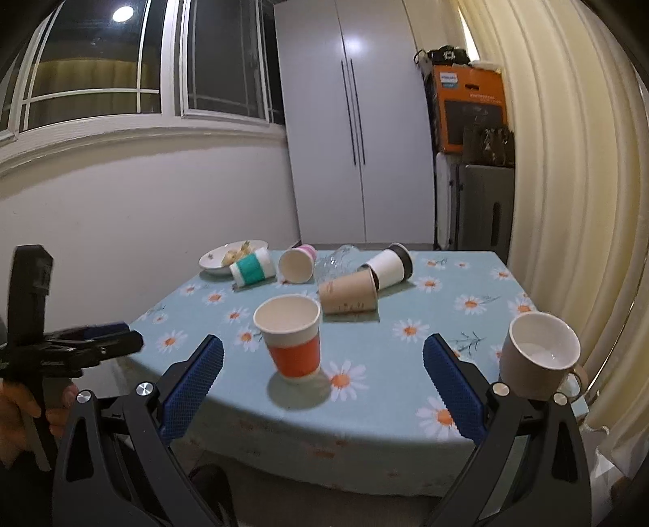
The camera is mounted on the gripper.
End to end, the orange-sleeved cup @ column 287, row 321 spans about 0.105 meters.
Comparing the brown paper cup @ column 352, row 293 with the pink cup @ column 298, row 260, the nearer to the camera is the brown paper cup.
